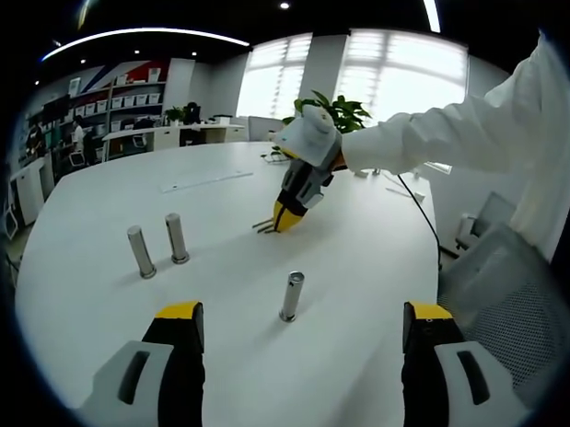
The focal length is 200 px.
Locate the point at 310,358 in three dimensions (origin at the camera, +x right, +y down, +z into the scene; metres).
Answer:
(0.022, 0.137, 0.146)

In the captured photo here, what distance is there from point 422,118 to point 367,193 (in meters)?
0.441

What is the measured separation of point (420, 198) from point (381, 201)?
1.011ft

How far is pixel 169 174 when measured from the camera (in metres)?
0.523

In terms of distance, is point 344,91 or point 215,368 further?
point 344,91

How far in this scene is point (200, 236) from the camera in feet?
0.946

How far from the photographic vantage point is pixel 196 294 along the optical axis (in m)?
0.193

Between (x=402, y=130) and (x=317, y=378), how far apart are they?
0.327 metres

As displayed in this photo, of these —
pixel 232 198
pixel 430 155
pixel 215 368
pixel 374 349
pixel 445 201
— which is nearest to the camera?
pixel 215 368

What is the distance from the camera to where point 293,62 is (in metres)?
2.677

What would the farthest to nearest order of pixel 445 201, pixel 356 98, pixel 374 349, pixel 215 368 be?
pixel 356 98 → pixel 445 201 → pixel 374 349 → pixel 215 368

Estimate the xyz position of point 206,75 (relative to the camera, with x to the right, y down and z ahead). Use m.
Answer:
(-2.312, -3.922, 4.212)

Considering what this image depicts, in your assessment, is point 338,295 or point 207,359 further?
point 338,295

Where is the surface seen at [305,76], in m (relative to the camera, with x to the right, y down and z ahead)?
(0.275, -2.171, 2.523)

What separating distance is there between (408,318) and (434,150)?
0.251m

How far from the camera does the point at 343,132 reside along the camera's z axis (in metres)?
0.797

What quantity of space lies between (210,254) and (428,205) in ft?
2.780

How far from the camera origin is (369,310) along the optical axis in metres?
0.203

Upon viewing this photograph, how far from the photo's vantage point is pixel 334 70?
219.4cm

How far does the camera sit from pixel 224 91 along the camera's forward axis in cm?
405.7

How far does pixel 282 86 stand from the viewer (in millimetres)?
2967

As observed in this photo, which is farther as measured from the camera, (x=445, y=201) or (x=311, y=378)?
(x=445, y=201)

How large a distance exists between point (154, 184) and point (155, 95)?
509.9 centimetres
